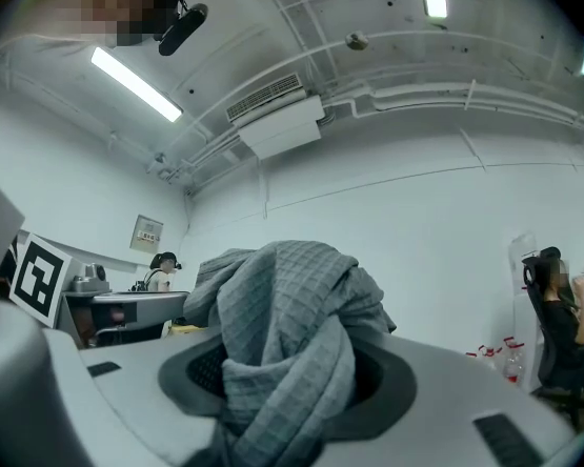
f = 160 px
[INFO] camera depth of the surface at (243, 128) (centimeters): 165
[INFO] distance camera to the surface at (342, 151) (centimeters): 187
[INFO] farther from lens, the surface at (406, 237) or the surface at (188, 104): surface at (188, 104)
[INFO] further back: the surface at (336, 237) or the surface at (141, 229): surface at (141, 229)
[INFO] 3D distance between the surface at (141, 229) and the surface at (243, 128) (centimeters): 218
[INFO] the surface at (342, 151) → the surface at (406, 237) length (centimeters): 128
